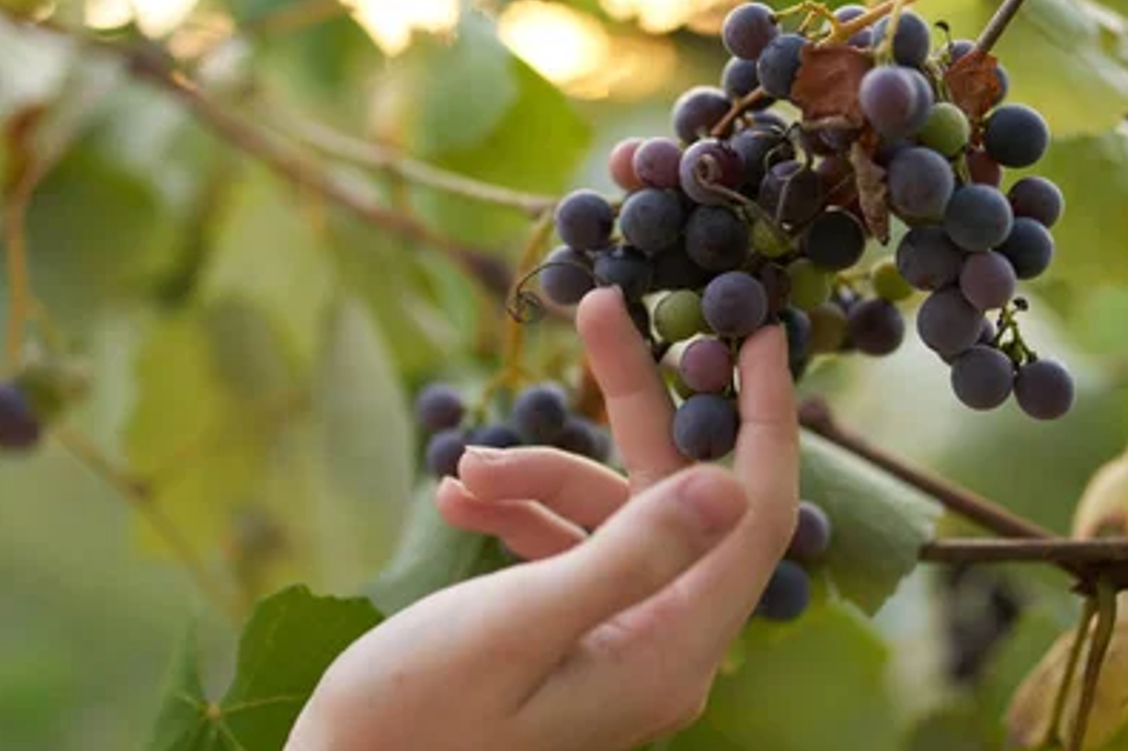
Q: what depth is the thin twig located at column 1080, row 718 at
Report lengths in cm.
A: 68.0 centimeters.
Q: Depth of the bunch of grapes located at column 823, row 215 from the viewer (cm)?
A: 61.9 centimeters.
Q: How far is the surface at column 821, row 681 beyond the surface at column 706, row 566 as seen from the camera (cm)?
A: 32.4 centimeters.
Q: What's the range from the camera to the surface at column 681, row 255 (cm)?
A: 62.6 centimeters.
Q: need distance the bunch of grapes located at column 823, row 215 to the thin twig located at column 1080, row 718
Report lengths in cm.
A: 17.4 centimeters.
